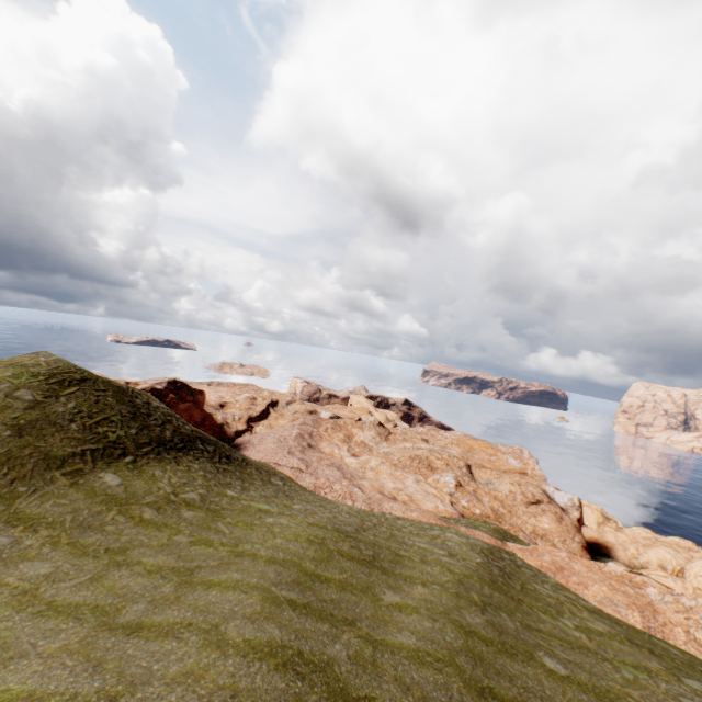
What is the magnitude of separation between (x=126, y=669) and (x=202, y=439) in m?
22.2

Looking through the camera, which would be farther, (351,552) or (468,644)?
(351,552)

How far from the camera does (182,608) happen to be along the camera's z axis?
32.4 feet

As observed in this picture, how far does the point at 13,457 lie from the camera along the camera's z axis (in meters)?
16.6

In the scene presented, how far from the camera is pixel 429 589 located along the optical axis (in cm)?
1511

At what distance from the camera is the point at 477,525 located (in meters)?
32.5

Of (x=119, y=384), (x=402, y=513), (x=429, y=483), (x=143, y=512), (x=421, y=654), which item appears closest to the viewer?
(x=421, y=654)

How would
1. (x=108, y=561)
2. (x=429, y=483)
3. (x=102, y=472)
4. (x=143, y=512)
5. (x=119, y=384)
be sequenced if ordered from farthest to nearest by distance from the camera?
1. (x=429, y=483)
2. (x=119, y=384)
3. (x=102, y=472)
4. (x=143, y=512)
5. (x=108, y=561)

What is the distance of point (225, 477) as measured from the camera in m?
24.9

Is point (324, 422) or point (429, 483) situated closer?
point (429, 483)

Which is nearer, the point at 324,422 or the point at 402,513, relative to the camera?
the point at 402,513

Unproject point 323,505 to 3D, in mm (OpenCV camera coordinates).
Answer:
(-2219, 12225, 27844)

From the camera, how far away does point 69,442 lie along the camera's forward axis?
18.9 meters

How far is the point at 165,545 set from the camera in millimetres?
14281

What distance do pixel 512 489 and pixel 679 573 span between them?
1522 centimetres

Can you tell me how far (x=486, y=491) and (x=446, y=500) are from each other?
8.58 meters

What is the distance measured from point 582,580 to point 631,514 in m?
66.4

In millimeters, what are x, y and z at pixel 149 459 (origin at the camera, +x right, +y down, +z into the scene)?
(-12159, 6527, 21203)

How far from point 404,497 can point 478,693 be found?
2722cm

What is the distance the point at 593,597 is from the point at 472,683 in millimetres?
17903

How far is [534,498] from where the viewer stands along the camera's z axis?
40.4 meters

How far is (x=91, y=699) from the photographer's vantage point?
5883 millimetres

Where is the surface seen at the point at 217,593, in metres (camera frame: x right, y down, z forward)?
(-4.14, 7.54, 10.90)
